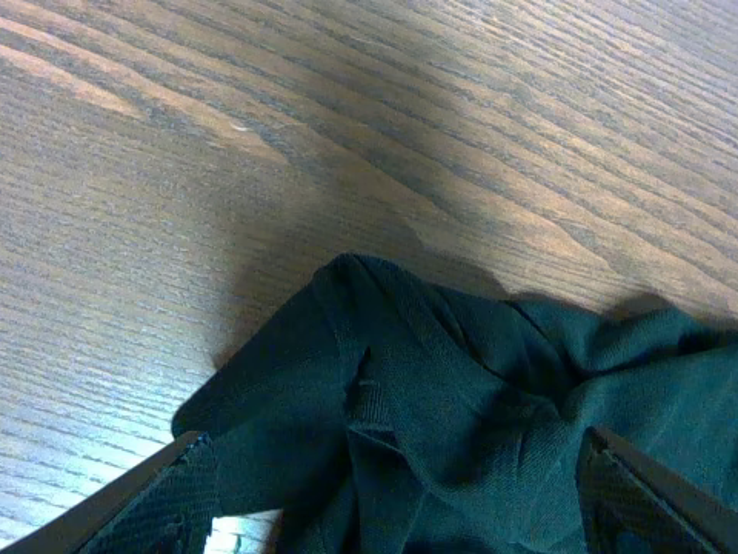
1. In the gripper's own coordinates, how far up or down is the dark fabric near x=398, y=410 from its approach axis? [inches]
The gripper should go 2 inches down.
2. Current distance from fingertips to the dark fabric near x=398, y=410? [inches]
It's 4 inches.
